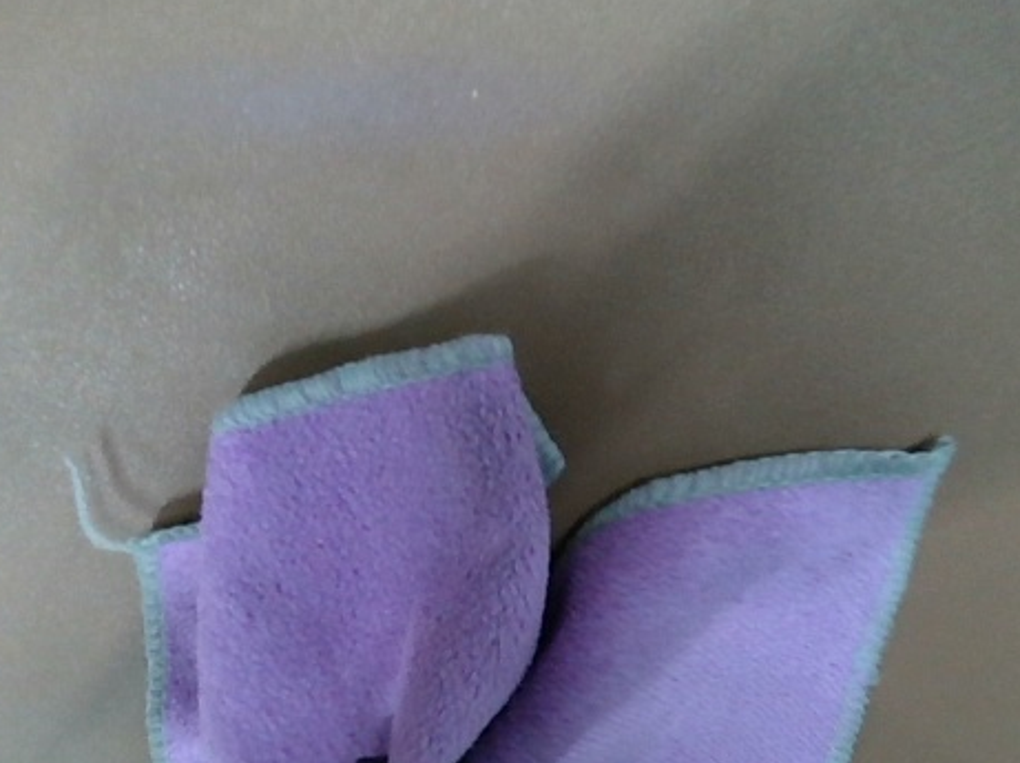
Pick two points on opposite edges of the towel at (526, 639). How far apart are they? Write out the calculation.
Real size ≈ 15.9 cm
Edges: (128, 547), (859, 717)
Size in the image = √((859 − 128)² + (717 − 547)²) = 751 px
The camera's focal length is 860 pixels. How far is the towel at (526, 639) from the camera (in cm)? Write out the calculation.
Distance = focal length × real size ÷ size in the image = 860 × 15.9 ÷ 751 = 18.2 cm
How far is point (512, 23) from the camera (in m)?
0.13
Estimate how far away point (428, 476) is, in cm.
14.7
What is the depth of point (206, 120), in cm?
13.8
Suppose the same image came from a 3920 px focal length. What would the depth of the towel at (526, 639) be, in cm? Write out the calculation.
Distance = focal length × real size ÷ size in the image = 3920 × 15.9 ÷ 751 = 83.0 cm
